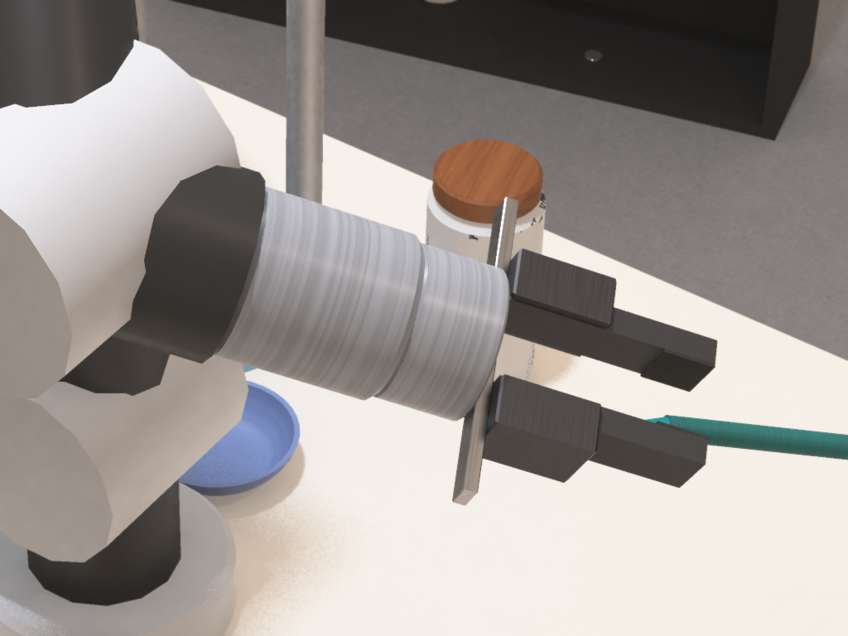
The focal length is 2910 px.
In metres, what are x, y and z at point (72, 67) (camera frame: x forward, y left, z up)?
(1.067, 0.129, 0.092)

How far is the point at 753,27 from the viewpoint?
3474mm

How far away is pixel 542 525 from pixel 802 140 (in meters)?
1.913

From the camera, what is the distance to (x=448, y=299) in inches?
43.32

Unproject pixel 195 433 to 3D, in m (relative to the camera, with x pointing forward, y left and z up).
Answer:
(1.359, 0.107, -0.054)

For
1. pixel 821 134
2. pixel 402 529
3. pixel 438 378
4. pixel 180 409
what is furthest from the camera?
pixel 821 134

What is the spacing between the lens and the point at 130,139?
1062mm

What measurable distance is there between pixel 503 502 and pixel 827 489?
172mm

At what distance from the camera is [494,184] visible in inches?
59.44

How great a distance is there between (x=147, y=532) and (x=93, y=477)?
0.082m

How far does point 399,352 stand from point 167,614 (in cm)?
34.9

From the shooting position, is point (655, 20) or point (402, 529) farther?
point (655, 20)

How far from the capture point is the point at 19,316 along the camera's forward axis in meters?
1.048

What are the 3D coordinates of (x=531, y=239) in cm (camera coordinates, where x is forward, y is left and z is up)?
(152.3, -5.6, 4.1)

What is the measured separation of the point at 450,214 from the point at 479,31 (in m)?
1.984

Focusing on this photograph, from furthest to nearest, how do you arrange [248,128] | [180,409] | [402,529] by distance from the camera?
[248,128] → [402,529] → [180,409]

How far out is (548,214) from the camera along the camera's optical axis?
3.231m

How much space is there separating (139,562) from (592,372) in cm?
32.3

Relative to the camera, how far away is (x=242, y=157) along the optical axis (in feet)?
5.729

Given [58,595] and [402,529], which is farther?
[402,529]

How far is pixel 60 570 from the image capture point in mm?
1393

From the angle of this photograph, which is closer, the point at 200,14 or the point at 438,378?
the point at 438,378

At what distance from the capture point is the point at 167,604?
4.607 feet
